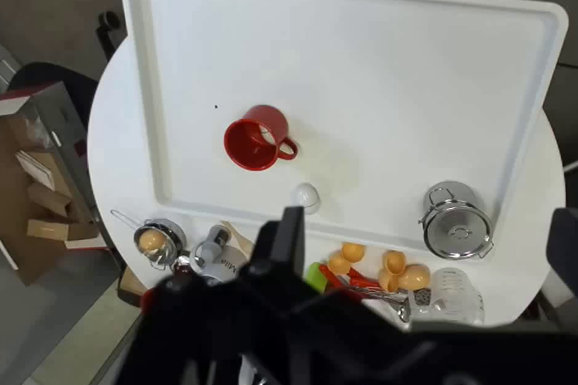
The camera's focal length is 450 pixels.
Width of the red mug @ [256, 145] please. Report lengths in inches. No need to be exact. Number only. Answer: 4
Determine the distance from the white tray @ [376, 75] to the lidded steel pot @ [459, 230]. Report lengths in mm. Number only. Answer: 271
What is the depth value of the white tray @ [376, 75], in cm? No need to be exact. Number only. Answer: 69
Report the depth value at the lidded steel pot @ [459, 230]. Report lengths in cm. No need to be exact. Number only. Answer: 69
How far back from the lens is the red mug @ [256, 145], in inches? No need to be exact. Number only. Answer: 30
